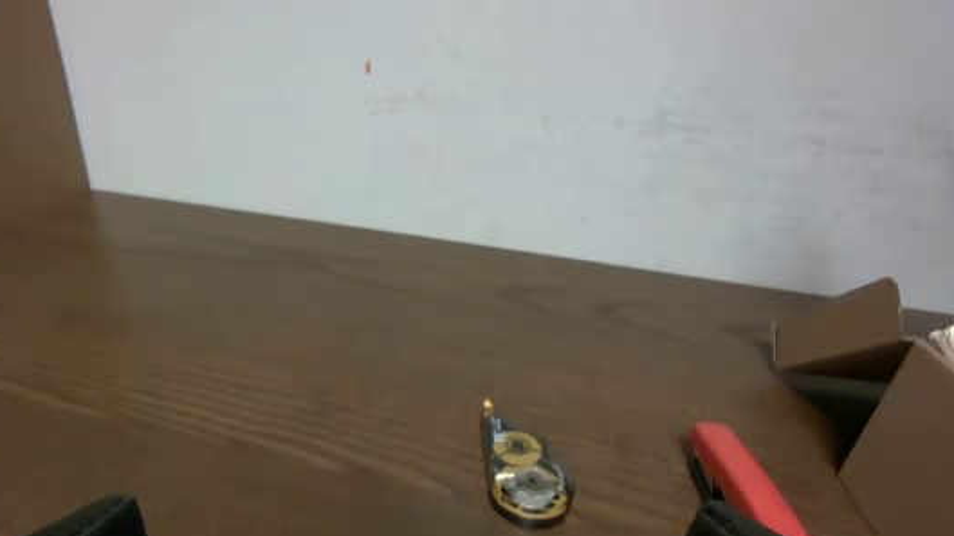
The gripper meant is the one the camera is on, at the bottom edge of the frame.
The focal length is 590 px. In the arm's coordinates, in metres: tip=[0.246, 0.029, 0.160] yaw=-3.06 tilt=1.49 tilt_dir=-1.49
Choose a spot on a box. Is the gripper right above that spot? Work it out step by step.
Box: at (915, 462)
Going straight down, the gripper lands: below the image
Error right in the image: about 0.264 m
Error up in the image: about 0.155 m
Image right, in the arm's axes = (cos(yaw), sin(yaw)) = (cos(-3.06), sin(-3.06)) = (-0.997, -0.082)
Image up, in the arm's axes = (-sin(yaw), cos(yaw)) = (0.082, -0.997)
Move = error right * image right + error up * image up = 0.264 * (-0.997, -0.082) + 0.155 * (0.082, -0.997) = (-0.250, -0.176) m
New position = tip + move = (0.246, 0.029) + (-0.250, -0.176) = (-0.004, -0.147) m
Length of the move = sqrt((-0.250)^2 + (-0.176)^2) = 0.306 m
Lined up (within 0.02 m)? 0.306 >= 0.02, so no
